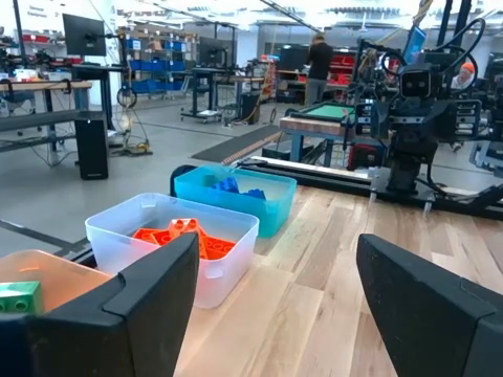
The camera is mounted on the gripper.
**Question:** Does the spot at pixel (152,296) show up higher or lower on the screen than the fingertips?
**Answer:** lower

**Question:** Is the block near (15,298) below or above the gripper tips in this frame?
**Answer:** below

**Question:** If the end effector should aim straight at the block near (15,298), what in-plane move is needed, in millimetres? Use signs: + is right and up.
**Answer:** -199, -114

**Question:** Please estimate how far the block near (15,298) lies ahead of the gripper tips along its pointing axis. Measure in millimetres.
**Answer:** 123

